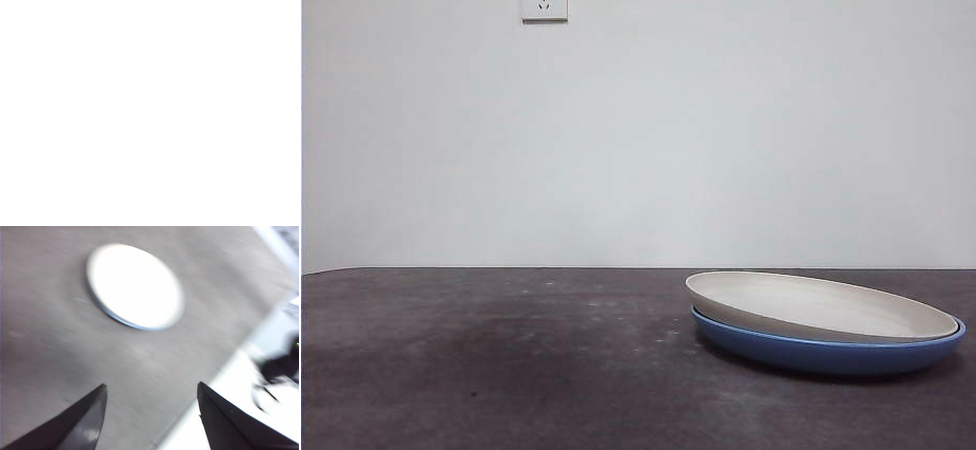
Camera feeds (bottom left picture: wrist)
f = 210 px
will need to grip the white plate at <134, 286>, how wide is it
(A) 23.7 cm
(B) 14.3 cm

A

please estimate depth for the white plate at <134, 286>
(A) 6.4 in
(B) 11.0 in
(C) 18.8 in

C

